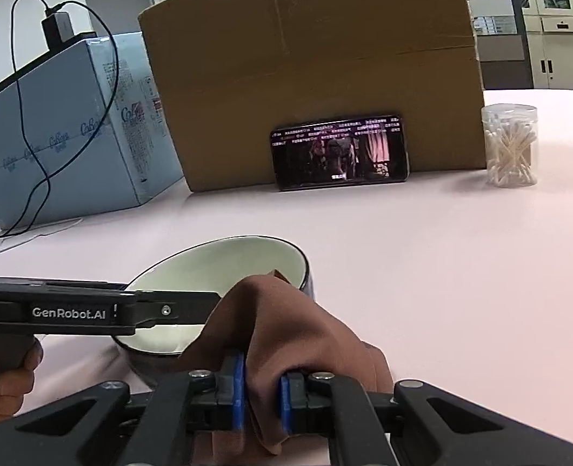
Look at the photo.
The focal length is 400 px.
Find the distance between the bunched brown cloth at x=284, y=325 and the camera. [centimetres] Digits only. 11.3
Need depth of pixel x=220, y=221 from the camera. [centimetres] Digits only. 46.2
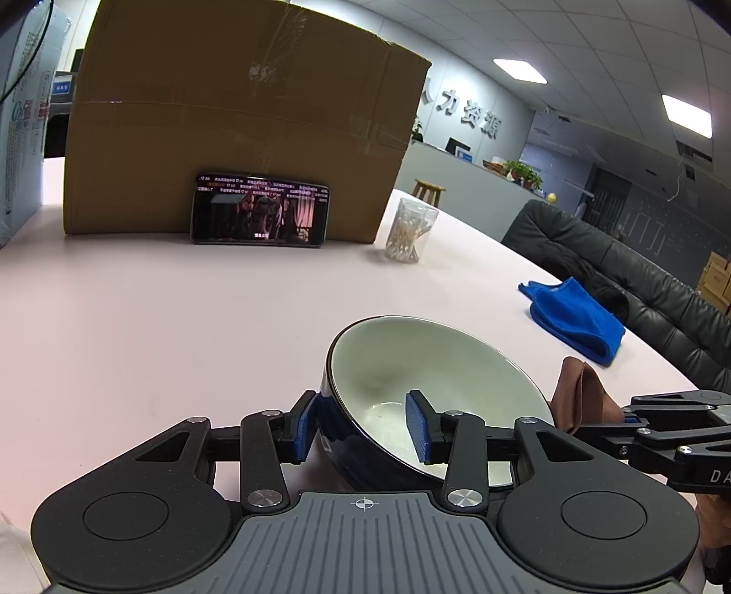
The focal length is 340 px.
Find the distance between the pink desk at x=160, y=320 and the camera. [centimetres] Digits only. 20.7
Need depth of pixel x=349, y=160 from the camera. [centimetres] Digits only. 39.8
